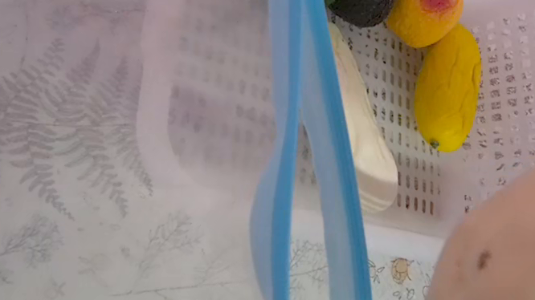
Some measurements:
**Question:** With the yellow lemon at x=446, y=98 as the goal, is the required motion of the white perforated basket at x=205, y=107 to the left or to the right in the image? Format: JSON
**Answer:** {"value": "right"}

**Question:** At a 3 centimeters opening, is the yellow lemon at x=446, y=98 too wide for the gripper fingers? Format: JSON
**Answer:** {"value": true}

